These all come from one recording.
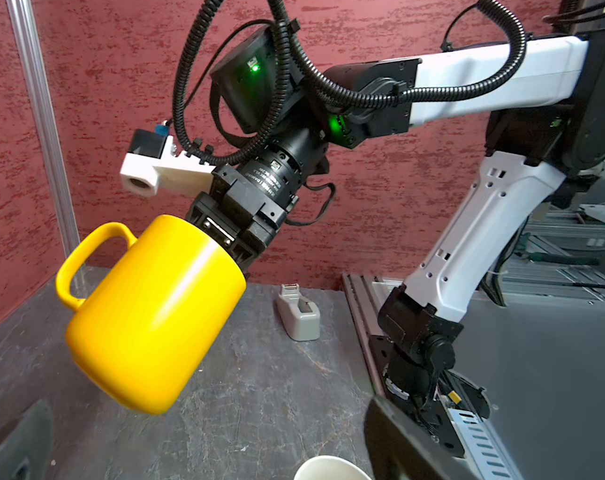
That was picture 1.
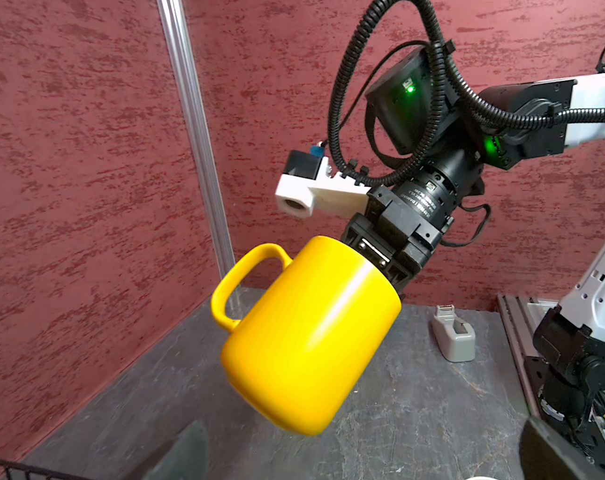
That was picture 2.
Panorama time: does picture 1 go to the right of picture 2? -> yes
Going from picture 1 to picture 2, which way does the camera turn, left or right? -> left
